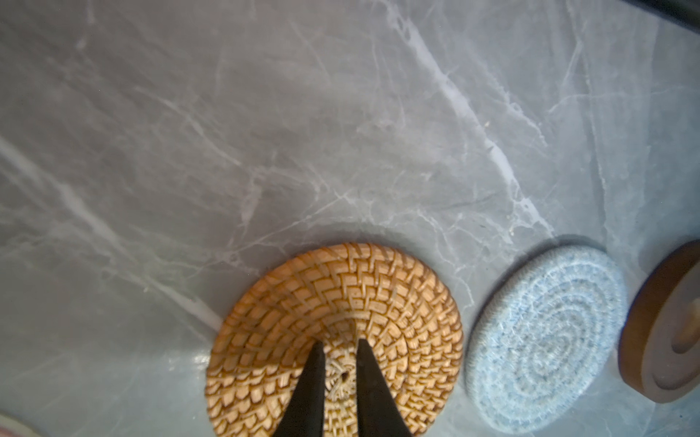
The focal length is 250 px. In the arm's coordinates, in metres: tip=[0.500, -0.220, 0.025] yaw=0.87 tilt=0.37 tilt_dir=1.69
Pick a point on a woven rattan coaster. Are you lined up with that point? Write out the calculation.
Woven rattan coaster: pixel (346, 293)
Where the gripper would land: (336, 348)
Offset right in the picture ~ 0.004 m
Offset up in the picture ~ 0.022 m
Picture right, in the arm's axes = (cos(yaw), sin(yaw)) = (cos(0.87), sin(0.87)) = (0.645, 0.764)
Picture up, in the arm's axes = (-sin(yaw), cos(yaw)) = (-0.764, 0.645)
Move = offset right * picture right + offset up * picture up = 0.004 * (0.645, 0.764) + 0.022 * (-0.764, 0.645) = (-0.014, 0.017) m
Target = tip + move = (0.500, -0.220) + (-0.014, 0.017) = (0.486, -0.203) m
Length of the move = sqrt((-0.014)**2 + 0.017**2) = 0.022 m
Lined up (within 0.02 m)? 0.022 >= 0.02, so no
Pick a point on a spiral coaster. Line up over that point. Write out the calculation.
Spiral coaster: pixel (545, 333)
Where the gripper would land: (336, 348)
Offset right in the picture ~ 0.114 m
Offset up in the picture ~ -0.015 m (measured in the arm's xy plane; from this camera angle, the point appears above the landing spot)
Picture right, in the arm's axes = (cos(yaw), sin(yaw)) = (cos(0.87), sin(0.87)) = (0.645, 0.764)
Picture up, in the arm's axes = (-sin(yaw), cos(yaw)) = (-0.764, 0.645)
Move = offset right * picture right + offset up * picture up = 0.114 * (0.645, 0.764) + (-0.015) * (-0.764, 0.645) = (0.085, 0.077) m
Target = tip + move = (0.500, -0.220) + (0.085, 0.077) = (0.585, -0.143) m
Length of the move = sqrt(0.085**2 + 0.077**2) = 0.115 m
Lined up before moving (within 0.02 m)? 0.115 >= 0.02, so no
